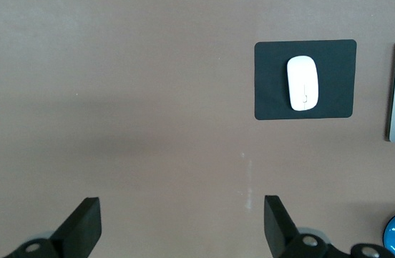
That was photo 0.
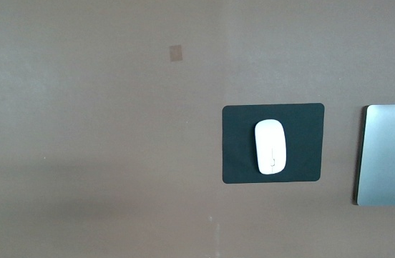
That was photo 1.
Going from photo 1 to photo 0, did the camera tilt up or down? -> Down
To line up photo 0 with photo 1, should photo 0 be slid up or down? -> Down
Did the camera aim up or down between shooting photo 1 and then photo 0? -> Down
